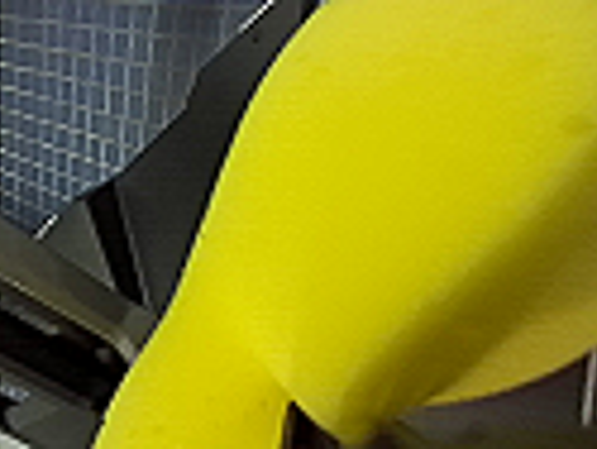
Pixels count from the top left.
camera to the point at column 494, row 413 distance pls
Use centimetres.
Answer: 27.3 centimetres
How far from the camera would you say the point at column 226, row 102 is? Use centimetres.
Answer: 37.0 centimetres
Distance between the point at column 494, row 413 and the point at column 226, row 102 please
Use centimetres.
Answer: 31.0 centimetres
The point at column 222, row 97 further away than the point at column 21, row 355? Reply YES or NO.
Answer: YES
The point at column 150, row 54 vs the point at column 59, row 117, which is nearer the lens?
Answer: The point at column 150, row 54
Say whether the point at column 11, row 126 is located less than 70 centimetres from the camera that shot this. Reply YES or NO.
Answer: NO
